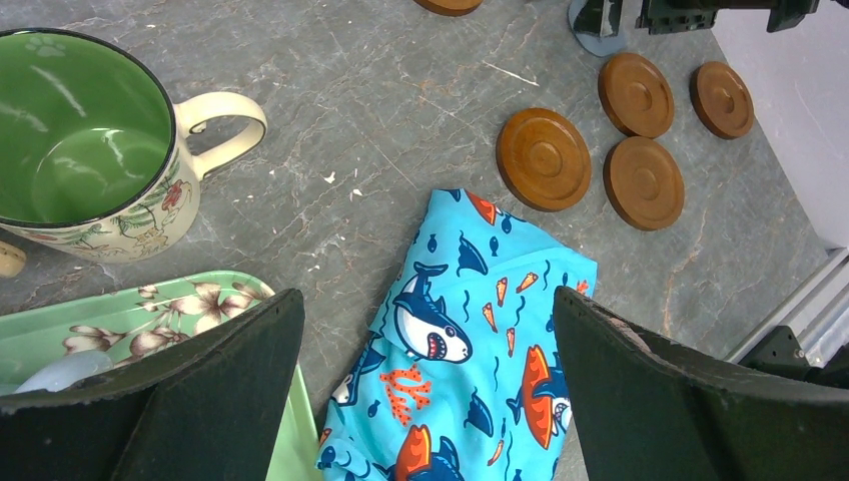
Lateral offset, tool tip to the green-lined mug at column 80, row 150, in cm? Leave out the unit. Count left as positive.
+23.0

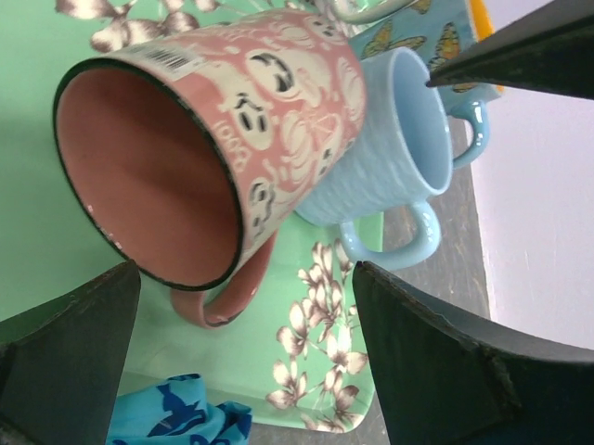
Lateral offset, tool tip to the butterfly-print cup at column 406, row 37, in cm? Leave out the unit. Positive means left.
-10.9

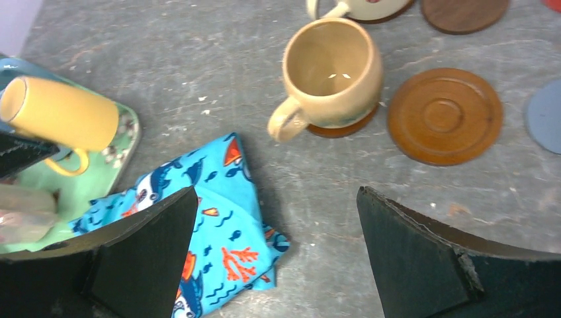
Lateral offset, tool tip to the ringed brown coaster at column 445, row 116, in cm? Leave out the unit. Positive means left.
-17.9

